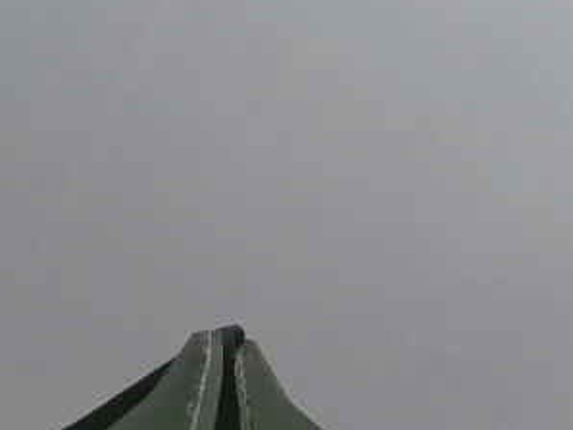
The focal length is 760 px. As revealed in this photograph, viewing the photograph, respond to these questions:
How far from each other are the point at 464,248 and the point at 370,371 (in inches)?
6.63

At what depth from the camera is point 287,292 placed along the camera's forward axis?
0.77m

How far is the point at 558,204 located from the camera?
2.668 feet

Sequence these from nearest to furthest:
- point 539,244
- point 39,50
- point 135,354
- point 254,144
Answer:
1. point 39,50
2. point 254,144
3. point 135,354
4. point 539,244

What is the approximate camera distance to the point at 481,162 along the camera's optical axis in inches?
30.41

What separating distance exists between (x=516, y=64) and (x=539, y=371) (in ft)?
1.20

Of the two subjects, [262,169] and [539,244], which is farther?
[539,244]

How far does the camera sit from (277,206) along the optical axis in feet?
2.41

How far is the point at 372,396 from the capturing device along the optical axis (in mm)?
845

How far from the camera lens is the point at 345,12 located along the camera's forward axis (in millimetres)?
681

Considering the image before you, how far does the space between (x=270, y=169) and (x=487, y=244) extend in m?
0.26

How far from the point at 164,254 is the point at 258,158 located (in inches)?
5.09

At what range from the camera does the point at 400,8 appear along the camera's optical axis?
693mm

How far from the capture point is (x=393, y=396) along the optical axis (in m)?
0.85

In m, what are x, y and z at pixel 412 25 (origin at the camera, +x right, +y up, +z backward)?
(0.113, 0.171, -0.704)

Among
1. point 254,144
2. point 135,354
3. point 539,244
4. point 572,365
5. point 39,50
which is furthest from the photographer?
point 572,365

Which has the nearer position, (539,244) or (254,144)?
(254,144)

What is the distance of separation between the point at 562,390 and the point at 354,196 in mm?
382

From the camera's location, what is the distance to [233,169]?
0.71m

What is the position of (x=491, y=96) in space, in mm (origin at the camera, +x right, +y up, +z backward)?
(196, 113, -749)

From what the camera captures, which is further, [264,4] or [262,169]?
[262,169]

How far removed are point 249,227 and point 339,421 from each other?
0.871 feet

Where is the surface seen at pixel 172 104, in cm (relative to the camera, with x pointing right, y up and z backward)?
(-10.2, 9.8, -67.3)
